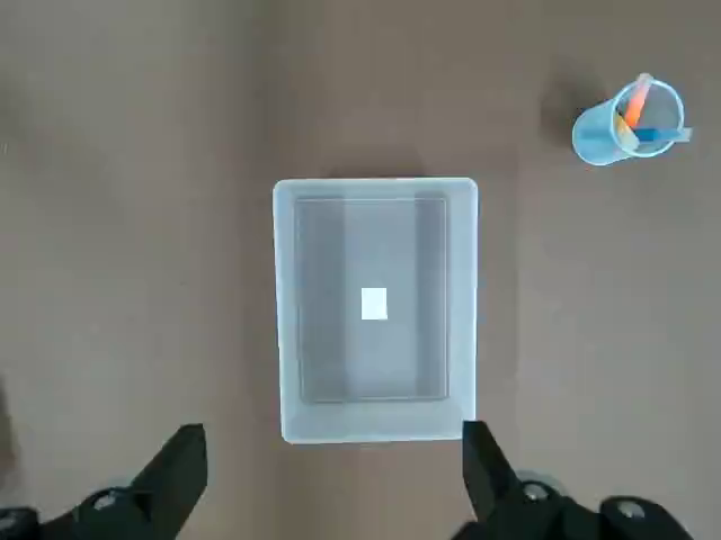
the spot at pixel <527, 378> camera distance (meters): 0.634
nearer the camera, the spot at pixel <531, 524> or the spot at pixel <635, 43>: spot at pixel <531, 524>
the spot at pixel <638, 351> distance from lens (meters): 0.634
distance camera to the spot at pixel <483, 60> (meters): 0.590
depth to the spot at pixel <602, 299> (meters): 0.625
